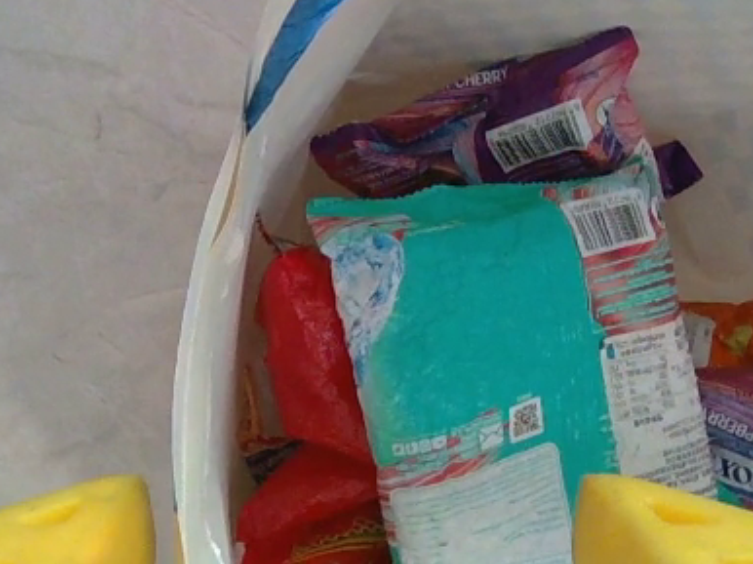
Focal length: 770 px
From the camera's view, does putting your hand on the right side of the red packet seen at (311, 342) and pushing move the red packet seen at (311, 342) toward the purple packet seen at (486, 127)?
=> no
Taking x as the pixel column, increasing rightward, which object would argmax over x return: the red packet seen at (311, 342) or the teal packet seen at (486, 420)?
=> the teal packet
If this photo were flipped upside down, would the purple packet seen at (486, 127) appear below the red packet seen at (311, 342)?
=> yes
